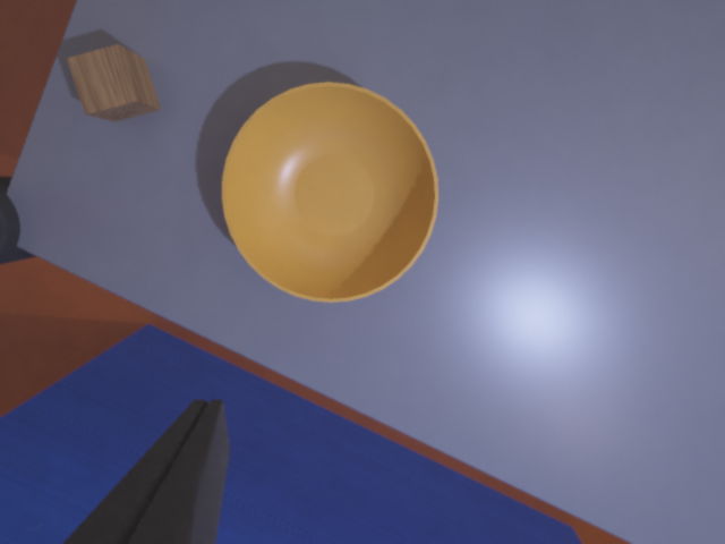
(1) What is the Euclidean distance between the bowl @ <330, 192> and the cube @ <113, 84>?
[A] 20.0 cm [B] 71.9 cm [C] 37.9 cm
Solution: [A] 20.0 cm
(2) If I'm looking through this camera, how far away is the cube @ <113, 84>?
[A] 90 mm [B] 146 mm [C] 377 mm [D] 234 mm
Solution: [C] 377 mm
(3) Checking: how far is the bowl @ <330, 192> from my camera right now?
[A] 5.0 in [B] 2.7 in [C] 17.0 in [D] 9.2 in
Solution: [C] 17.0 in
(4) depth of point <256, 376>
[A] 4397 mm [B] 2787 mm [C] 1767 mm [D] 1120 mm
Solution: [D] 1120 mm
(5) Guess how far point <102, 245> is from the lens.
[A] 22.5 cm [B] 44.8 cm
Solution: [B] 44.8 cm
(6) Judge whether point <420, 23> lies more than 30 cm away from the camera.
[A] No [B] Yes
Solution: [B] Yes
